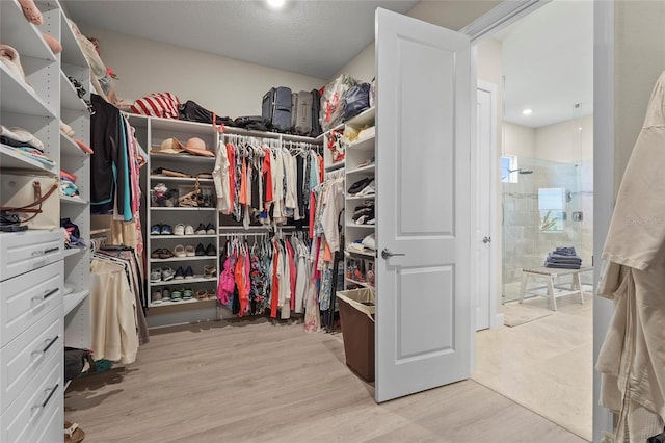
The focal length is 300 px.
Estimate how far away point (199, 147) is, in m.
3.051
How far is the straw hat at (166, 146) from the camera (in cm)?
293.8
